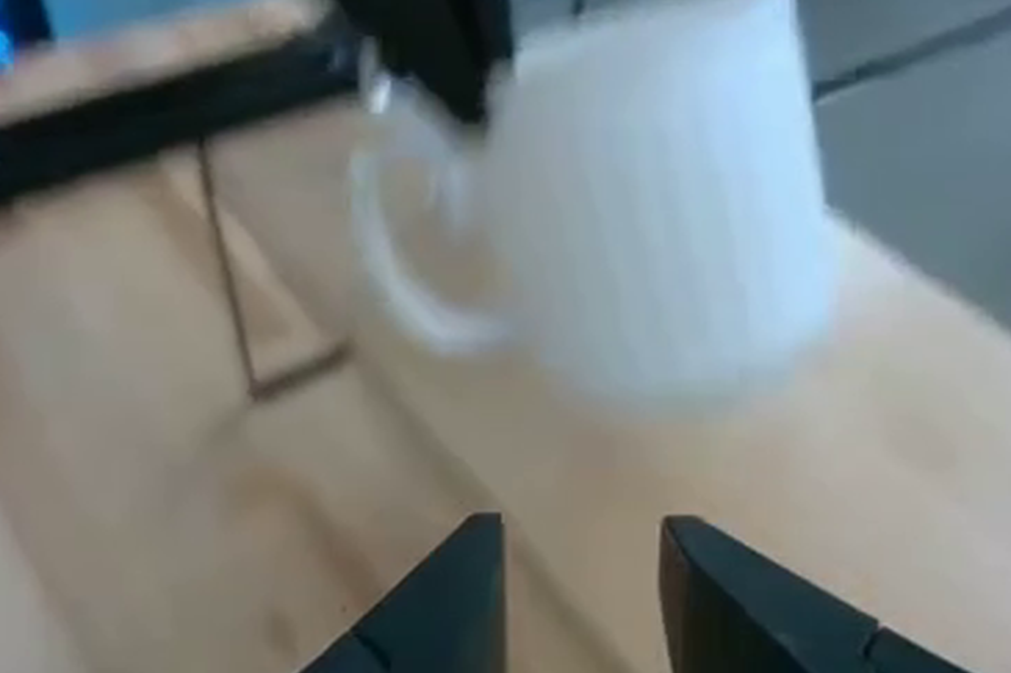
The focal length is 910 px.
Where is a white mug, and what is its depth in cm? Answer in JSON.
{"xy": [638, 189], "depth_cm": 18.5}
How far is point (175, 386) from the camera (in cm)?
47.9
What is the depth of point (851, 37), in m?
2.52
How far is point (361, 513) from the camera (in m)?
0.43
